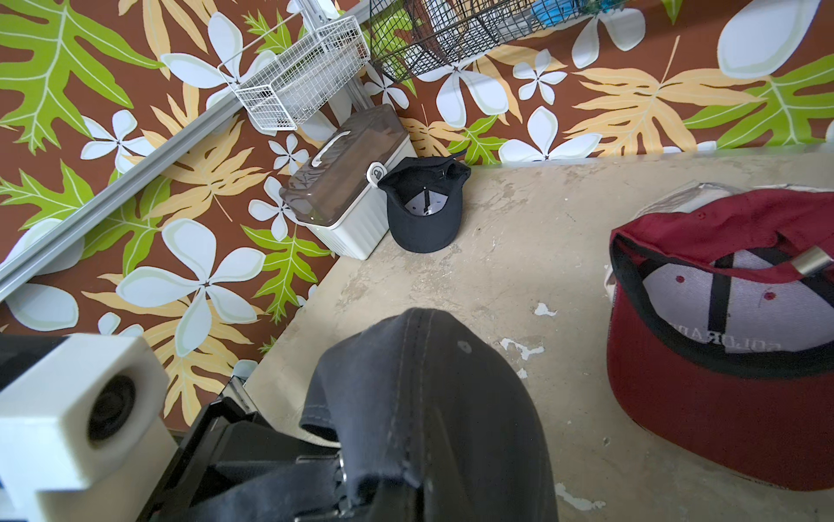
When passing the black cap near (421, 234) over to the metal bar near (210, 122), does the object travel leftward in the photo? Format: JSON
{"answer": "yes"}

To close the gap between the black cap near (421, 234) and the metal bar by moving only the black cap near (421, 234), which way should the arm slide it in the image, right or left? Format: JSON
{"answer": "left"}

